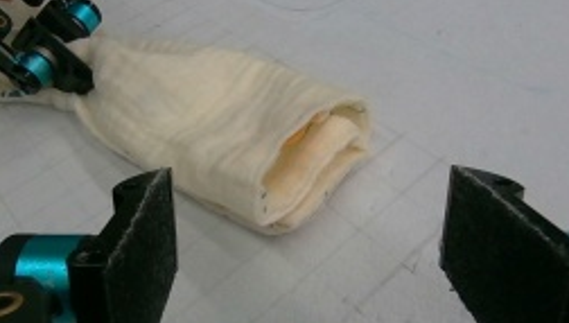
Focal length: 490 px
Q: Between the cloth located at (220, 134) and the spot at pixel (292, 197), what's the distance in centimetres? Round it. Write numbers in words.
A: four centimetres
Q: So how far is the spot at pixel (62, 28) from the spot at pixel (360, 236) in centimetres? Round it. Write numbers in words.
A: seventeen centimetres
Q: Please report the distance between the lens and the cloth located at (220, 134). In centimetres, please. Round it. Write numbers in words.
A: nineteen centimetres
